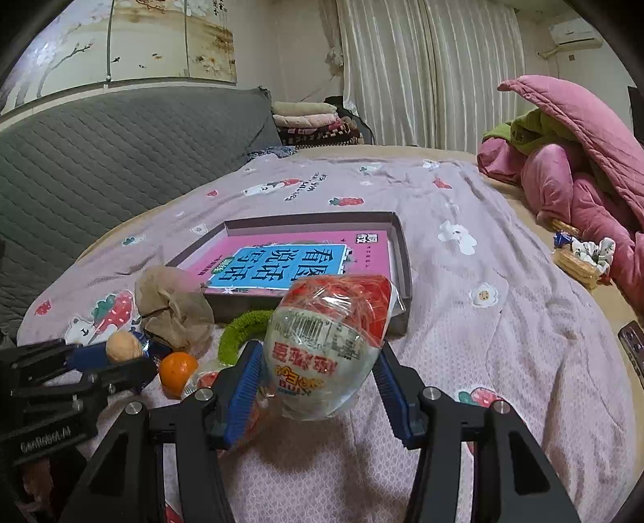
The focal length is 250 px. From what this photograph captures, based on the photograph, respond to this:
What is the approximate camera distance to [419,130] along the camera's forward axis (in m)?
2.32

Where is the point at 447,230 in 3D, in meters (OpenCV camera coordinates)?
(0.202, -0.053, 0.366)

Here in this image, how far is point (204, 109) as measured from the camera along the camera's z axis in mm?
1046

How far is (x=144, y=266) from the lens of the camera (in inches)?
15.19

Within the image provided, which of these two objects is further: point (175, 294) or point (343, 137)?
point (343, 137)

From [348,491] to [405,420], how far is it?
85 mm

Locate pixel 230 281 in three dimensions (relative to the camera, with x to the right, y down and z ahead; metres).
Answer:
(-0.113, 0.023, 0.295)

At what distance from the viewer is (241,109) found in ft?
4.45

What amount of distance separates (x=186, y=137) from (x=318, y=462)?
1.26m

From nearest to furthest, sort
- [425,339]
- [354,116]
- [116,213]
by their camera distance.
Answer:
[425,339] → [116,213] → [354,116]

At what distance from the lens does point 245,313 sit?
219 mm

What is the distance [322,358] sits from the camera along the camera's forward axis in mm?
86

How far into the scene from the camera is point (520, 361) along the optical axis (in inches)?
5.72

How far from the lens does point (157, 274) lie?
20.0 centimetres

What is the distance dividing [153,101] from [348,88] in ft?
7.09

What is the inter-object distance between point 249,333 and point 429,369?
0.492 ft

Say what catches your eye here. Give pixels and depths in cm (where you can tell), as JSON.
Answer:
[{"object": "grey quilted headboard", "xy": [117, 146]}, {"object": "red-and-white wrapped egg toy", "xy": [327, 346], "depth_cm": 8.8}, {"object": "purple strawberry bedspread", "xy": [503, 322], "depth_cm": 18.8}]

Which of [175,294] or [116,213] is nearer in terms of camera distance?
[175,294]
